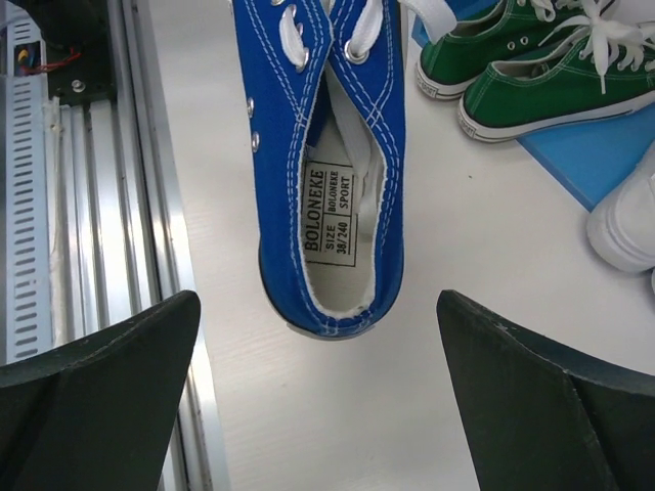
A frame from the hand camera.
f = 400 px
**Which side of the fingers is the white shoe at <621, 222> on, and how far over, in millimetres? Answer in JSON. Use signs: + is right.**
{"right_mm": 260}

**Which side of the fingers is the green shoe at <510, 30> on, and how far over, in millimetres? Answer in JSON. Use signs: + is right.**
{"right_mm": 186}

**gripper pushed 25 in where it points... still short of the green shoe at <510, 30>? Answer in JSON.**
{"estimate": false}

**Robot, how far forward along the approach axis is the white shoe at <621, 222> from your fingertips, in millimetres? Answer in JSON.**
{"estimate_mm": 158}

